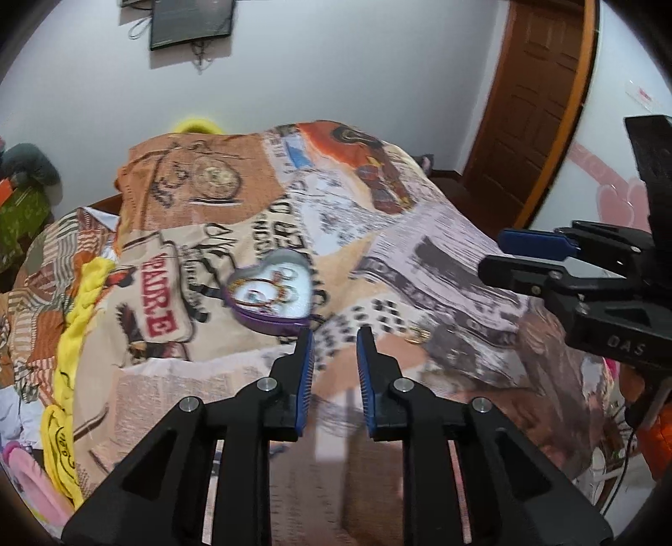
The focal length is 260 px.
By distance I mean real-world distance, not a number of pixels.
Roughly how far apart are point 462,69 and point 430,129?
1.923 feet

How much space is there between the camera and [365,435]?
6.14 inches

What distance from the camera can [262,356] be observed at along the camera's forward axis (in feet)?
0.788

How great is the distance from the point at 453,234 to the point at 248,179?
0.459 meters

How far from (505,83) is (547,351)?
211.0 centimetres

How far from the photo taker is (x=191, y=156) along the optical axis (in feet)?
1.549

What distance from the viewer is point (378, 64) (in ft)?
3.771

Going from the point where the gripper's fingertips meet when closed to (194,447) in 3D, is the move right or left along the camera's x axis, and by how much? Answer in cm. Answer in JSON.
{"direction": "left", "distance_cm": 3.7}

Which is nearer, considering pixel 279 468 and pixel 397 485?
pixel 397 485

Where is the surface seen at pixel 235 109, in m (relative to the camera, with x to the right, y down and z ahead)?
(-0.520, -0.826, 1.064)

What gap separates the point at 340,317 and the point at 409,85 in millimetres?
1715

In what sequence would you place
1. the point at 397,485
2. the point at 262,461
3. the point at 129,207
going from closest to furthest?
1. the point at 262,461
2. the point at 397,485
3. the point at 129,207

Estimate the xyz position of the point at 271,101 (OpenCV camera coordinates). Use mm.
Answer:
(-345, -886, 1117)

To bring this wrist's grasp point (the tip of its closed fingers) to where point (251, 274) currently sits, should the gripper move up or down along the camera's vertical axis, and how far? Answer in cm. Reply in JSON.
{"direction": "up", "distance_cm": 3.1}

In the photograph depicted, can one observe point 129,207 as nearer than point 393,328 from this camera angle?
No

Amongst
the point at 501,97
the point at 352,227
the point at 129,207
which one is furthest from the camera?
the point at 501,97

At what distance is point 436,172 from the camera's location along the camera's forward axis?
2004 millimetres

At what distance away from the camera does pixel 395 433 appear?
6.5 cm

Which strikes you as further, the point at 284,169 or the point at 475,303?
the point at 284,169

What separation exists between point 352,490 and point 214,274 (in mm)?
270

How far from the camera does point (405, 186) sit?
0.569 m

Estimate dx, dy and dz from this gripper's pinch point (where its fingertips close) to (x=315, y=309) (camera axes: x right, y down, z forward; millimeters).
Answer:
(-24, 9, 157)

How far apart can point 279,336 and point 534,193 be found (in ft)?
4.201

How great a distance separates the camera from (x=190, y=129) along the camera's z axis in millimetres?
1008

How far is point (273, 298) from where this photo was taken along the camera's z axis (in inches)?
10.43

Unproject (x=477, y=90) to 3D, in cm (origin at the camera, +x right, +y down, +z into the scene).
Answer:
(113.9, -145.9, 148.0)

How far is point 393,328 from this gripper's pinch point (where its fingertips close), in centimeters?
11.9
